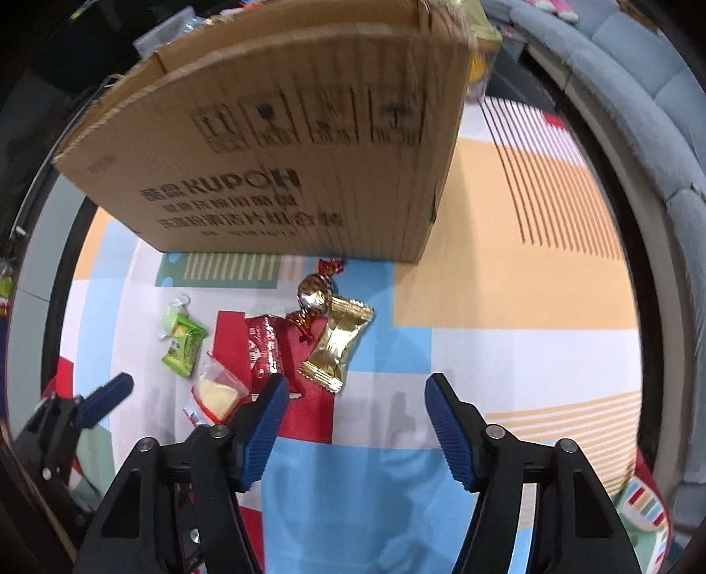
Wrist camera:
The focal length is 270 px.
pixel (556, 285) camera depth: 0.177 m
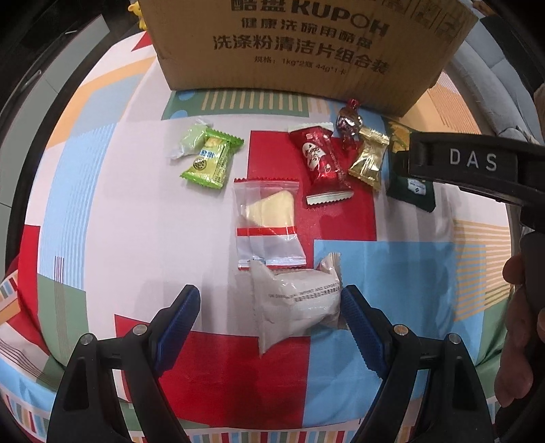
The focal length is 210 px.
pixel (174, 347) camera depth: 0.075 m
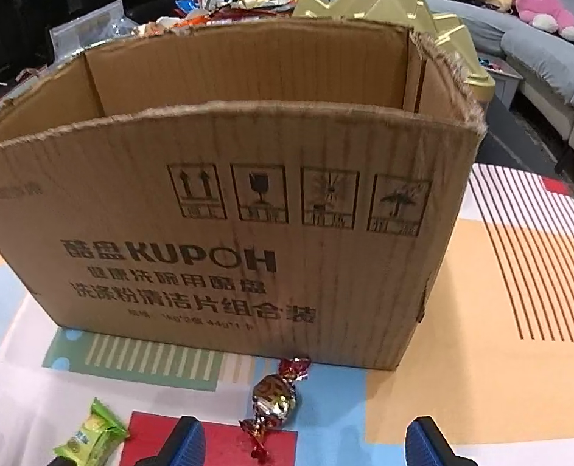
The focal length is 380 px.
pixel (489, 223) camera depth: 0.294 m
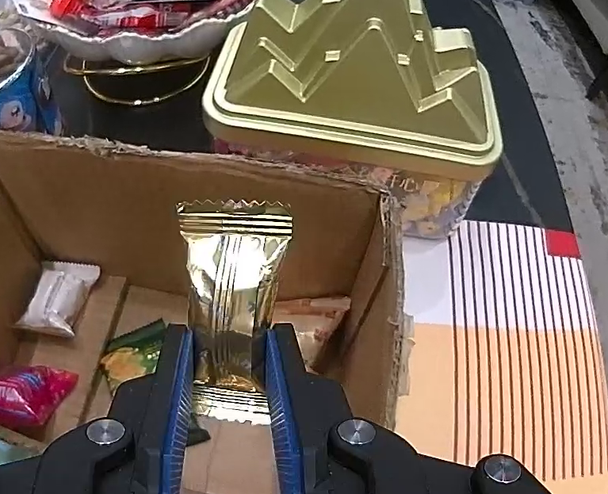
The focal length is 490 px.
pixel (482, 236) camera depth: 0.401 m
